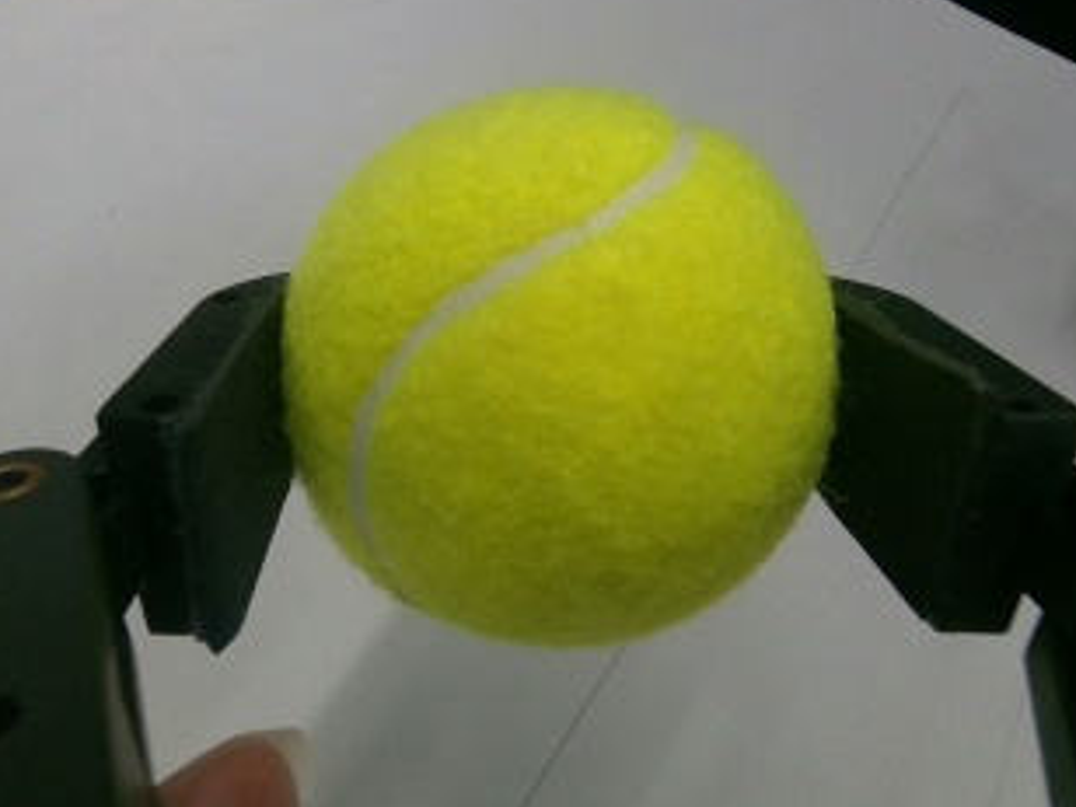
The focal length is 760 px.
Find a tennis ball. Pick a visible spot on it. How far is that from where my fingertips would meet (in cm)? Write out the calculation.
Where the fingertips would meet: pixel (532, 362), depth ≈ 10.8 cm
Tennis ball: pixel (557, 316), depth ≈ 7.6 cm
Ahead = object depth - fingertip depth = 7.6 - 10.8 = -3.2 cm
Right of the fingertips ≈ 0.1 cm
Down from the fingertips ≈ -0.3 cm
Straight-line distance = √(ahead² + right² + down²) = √((-3.2)² + 0.1² + (-0.3)²) = 3.2 cm
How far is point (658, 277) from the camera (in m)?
0.077
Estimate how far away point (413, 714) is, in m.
0.168
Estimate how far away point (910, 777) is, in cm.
18.1
